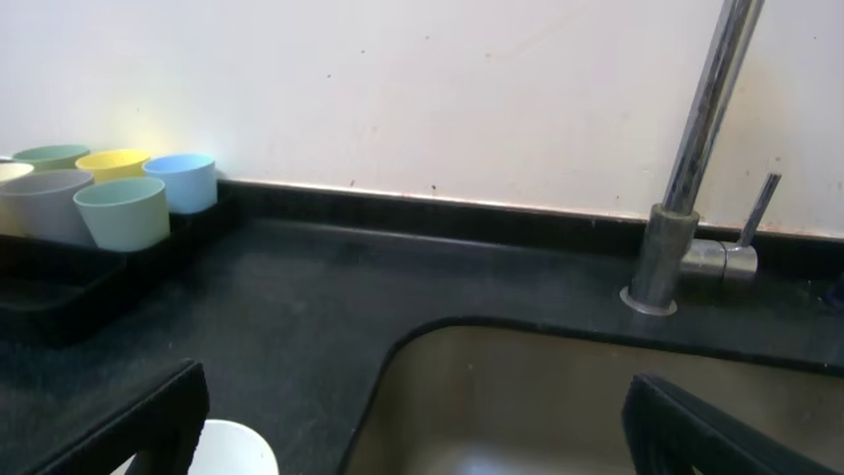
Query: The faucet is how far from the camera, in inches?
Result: 14.0 inches
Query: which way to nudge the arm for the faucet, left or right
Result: right
